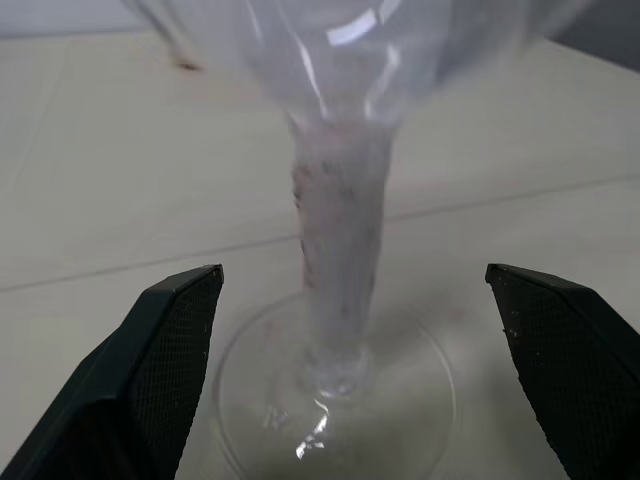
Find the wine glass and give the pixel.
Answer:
(340, 260)

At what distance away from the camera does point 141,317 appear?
0.067m

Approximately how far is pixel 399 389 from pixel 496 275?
0.137ft

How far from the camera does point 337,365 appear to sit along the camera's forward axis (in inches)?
4.54

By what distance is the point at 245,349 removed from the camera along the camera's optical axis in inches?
4.68

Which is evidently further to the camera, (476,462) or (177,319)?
(476,462)

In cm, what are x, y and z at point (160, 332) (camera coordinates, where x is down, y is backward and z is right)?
(1.5, -6.5, -2.5)

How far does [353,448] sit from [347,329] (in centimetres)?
3.3

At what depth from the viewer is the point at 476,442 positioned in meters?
0.098

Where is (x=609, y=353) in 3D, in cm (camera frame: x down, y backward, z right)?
(1.8, -6.1, 4.6)

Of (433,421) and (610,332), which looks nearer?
(610,332)

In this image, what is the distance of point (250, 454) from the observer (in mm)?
99

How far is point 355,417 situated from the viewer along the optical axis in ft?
0.349

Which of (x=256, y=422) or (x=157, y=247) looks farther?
(x=157, y=247)

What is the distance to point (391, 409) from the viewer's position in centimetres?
10.7

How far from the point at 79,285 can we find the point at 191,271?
77 millimetres

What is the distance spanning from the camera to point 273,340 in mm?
120

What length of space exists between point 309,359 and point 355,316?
1.9cm
